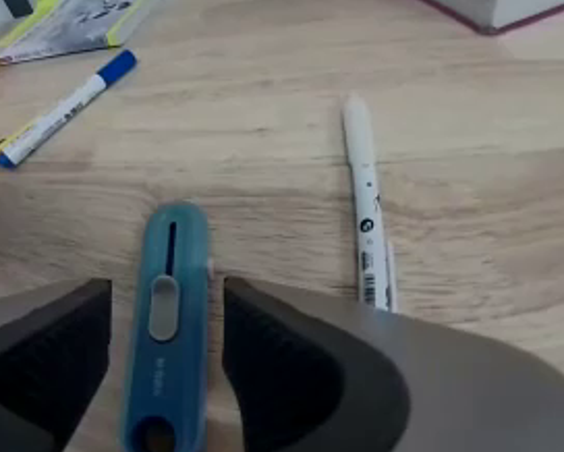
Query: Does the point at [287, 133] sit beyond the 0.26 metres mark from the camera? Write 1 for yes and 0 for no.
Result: 0
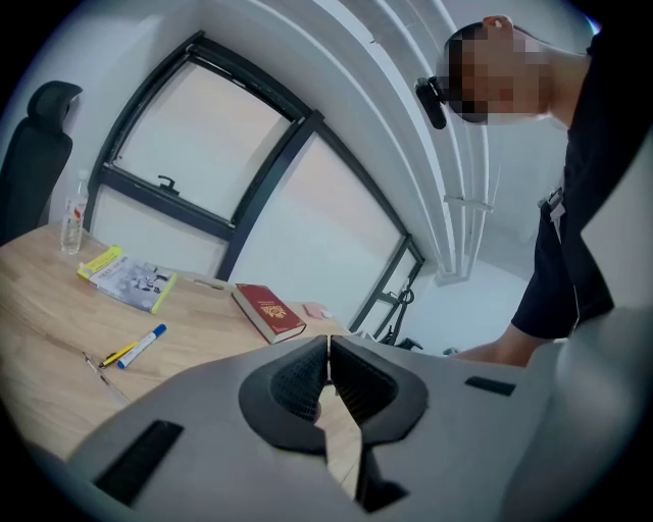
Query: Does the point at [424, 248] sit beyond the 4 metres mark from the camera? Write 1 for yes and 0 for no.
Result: 0
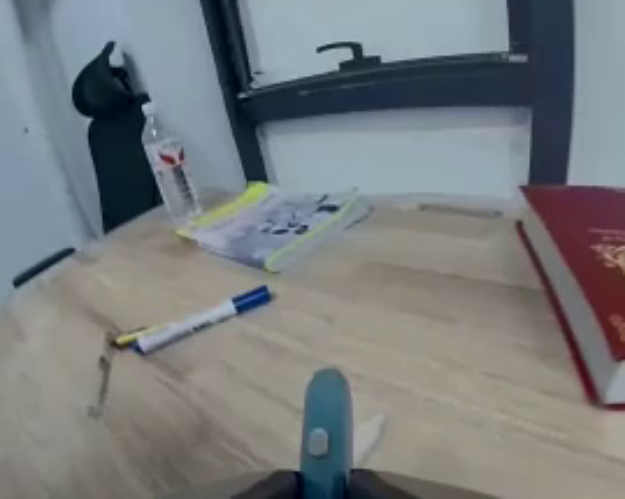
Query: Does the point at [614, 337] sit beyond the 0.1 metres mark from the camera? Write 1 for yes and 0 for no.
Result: 1
